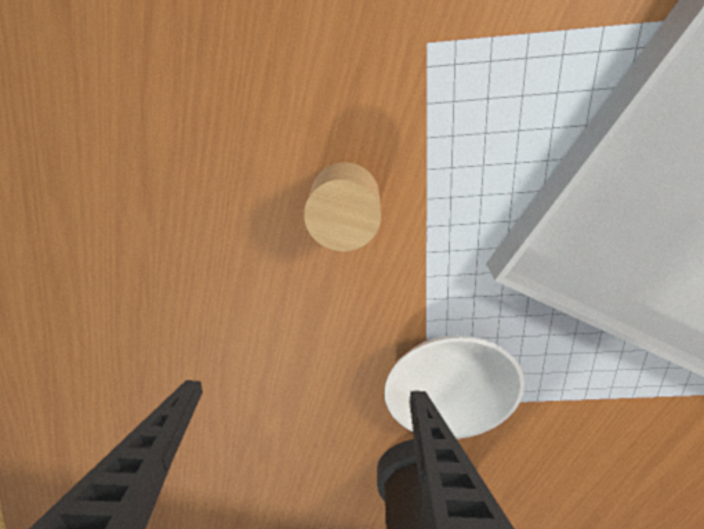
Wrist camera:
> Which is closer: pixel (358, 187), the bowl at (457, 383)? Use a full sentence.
Weighing pixel (358, 187) against the bowl at (457, 383) for camera distance, the nearer is pixel (358, 187).
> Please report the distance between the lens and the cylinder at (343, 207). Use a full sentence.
The depth at the cylinder at (343, 207) is 0.24 m.
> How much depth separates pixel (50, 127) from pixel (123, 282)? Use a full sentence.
Along the optical axis, pixel (123, 282) is offset behind pixel (50, 127) by 0.05 m.
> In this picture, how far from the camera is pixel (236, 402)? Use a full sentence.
Pixel (236, 402) is at a depth of 0.37 m.
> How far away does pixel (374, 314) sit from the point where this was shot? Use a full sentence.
Relative to the camera, pixel (374, 314) sits at a depth of 0.32 m.
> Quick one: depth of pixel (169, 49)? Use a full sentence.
Pixel (169, 49) sits 0.23 m from the camera.
